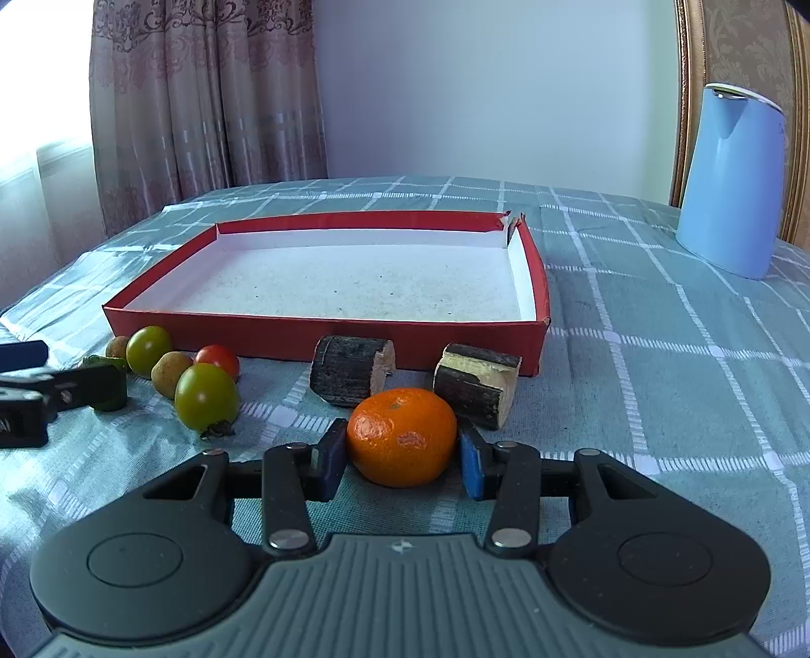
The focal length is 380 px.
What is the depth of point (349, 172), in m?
1.39
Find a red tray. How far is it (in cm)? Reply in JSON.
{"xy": [278, 331], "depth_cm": 21.1}
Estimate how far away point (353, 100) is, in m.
1.20
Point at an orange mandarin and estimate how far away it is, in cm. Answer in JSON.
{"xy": [402, 435], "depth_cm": 12.3}
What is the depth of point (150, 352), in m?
0.21
